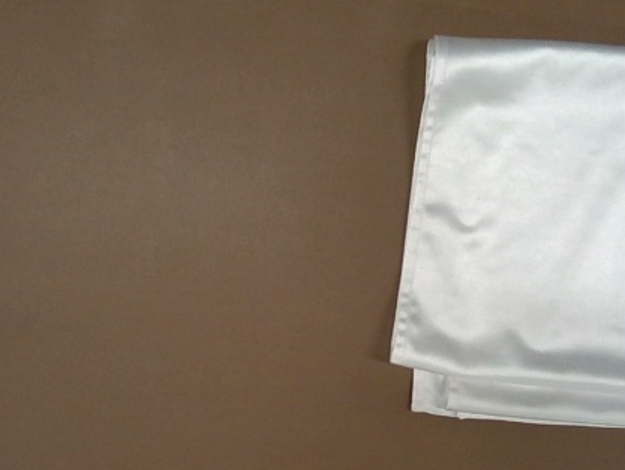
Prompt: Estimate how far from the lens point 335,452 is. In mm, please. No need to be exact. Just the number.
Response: 565

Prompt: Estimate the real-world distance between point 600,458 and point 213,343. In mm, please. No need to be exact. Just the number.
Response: 400

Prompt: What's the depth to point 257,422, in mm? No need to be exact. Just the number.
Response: 571

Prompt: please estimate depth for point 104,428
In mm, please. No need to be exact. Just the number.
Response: 581

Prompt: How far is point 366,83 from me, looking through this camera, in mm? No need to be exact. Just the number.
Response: 568

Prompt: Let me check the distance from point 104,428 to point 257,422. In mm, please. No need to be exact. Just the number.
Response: 153

